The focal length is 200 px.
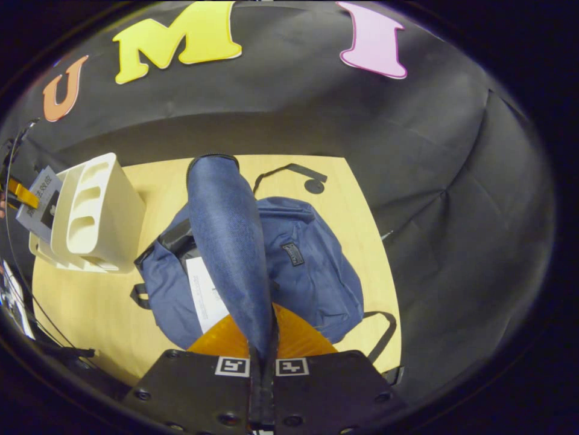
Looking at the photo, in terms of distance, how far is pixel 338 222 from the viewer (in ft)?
1.58

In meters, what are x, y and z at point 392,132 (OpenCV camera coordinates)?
(0.323, -0.299, 0.498)

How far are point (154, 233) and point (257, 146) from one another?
0.40 metres

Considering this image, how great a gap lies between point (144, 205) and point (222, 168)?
0.43 m

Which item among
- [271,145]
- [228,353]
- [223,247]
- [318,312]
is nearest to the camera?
[228,353]

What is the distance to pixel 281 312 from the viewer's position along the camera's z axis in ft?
0.40

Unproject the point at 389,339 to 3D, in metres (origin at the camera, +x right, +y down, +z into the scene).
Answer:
(0.238, 0.290, 0.317)

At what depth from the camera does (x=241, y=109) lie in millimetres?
416

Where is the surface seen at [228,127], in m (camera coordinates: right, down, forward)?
(-0.151, -0.276, 0.465)

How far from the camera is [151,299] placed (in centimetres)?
26.5

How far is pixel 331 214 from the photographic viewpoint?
49.3cm

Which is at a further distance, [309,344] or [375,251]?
[375,251]

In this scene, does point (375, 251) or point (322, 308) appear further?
point (375, 251)

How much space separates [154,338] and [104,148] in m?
0.66

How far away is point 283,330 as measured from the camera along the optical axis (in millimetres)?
97

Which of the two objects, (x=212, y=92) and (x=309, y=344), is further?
(x=212, y=92)

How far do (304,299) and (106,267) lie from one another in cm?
42.2

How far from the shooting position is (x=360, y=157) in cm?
60.8

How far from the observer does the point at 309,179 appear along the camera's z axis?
1.830 ft

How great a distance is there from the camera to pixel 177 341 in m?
0.24

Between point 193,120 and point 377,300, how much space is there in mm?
660

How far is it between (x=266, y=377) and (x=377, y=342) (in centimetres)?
39.6

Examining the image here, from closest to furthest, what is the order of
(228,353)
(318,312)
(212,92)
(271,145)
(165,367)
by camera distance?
(165,367) → (228,353) → (318,312) → (212,92) → (271,145)
